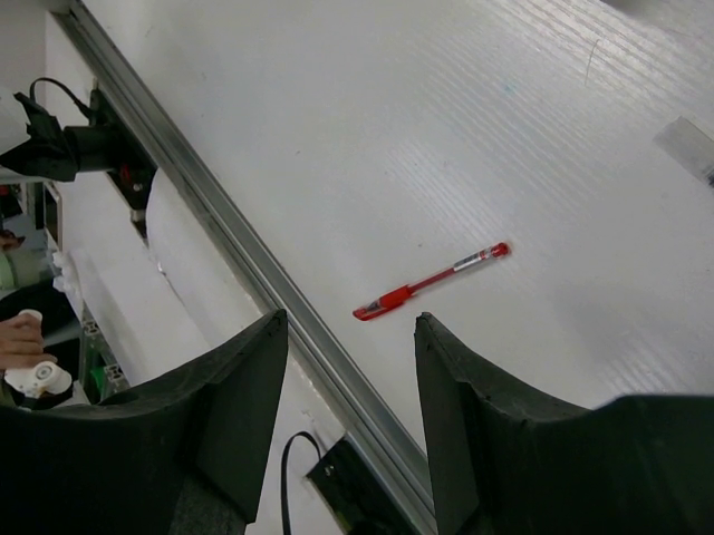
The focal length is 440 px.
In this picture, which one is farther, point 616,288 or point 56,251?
point 56,251

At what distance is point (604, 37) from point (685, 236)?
108 mm

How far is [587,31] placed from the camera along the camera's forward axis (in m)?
0.222

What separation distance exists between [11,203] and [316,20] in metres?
1.546

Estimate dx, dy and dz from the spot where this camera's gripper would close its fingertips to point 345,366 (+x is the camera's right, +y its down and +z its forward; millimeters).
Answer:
(-14, 76, 261)

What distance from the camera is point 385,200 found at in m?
0.333

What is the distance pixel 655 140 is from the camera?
0.213 metres

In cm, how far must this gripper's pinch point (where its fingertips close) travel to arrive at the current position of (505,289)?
16.5

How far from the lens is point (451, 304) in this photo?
31.4 cm

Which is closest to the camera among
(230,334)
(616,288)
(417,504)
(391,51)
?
(616,288)

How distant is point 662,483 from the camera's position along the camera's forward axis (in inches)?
1.19

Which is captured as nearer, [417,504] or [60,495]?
[60,495]

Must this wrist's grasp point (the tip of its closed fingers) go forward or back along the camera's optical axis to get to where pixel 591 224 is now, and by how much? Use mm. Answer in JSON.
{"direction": "forward", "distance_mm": 92}

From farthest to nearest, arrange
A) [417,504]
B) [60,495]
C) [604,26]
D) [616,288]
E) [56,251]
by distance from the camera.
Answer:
[56,251] > [417,504] > [616,288] > [604,26] > [60,495]

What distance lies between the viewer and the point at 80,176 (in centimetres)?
77.9

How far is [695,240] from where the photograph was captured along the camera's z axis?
0.211 meters

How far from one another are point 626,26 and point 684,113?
0.167ft

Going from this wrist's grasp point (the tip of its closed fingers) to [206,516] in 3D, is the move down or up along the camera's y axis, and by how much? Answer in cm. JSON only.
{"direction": "down", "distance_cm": 2.7}

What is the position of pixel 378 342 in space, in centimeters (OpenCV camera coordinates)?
(1.0, 6.7, 37.2)

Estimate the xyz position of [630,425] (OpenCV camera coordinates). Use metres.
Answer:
(0.020, 0.012, 0.033)

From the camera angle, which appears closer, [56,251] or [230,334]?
[230,334]

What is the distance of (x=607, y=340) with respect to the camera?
24.8 centimetres

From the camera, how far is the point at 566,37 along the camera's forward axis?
0.751ft

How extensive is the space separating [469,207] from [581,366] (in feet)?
0.391

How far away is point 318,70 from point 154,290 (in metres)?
0.471

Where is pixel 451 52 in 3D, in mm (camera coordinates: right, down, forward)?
(53, -133, 273)

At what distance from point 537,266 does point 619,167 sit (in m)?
0.072
